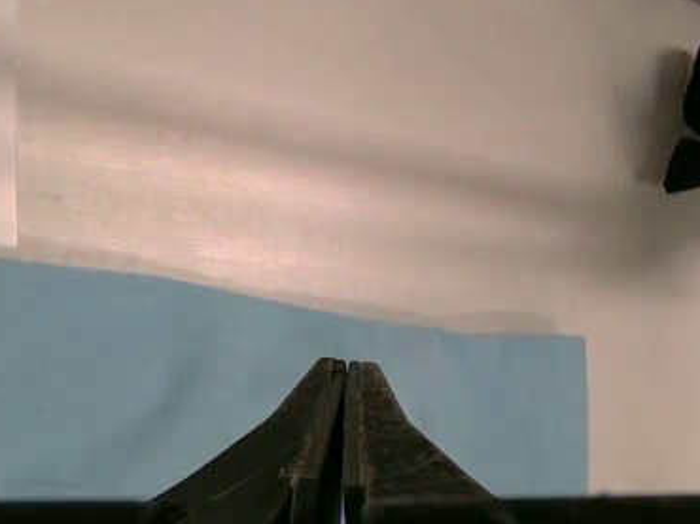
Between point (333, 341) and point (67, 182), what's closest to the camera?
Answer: Point (67, 182).
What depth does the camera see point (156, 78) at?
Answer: 0.410 m.
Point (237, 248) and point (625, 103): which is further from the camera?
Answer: Point (625, 103).
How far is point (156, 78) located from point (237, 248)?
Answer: 0.102 m.
